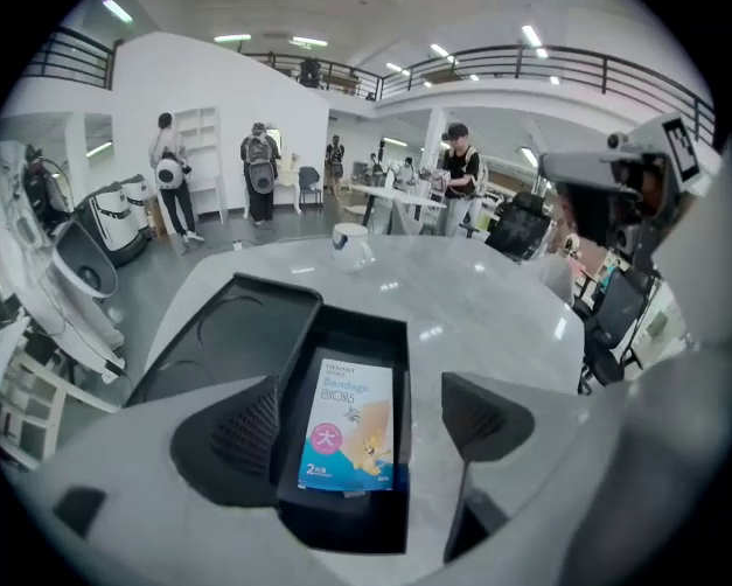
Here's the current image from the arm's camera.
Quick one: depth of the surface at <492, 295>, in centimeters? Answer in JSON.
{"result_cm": 42.9}
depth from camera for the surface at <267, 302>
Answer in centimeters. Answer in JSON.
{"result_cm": 20.6}
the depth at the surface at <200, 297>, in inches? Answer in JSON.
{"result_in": 10.8}
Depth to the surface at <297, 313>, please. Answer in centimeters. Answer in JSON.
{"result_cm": 20.0}
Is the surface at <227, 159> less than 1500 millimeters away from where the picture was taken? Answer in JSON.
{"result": false}
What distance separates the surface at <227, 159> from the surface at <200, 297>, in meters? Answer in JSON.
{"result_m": 3.460}
